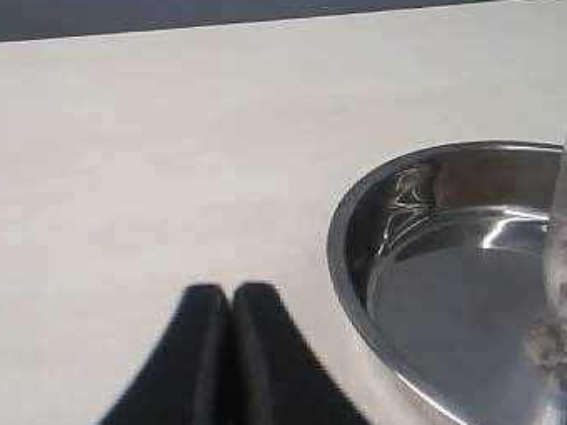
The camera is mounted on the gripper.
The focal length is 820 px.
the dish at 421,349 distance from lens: 15.9 inches.
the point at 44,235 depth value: 17.5 inches.
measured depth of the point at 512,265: 18.1 inches.
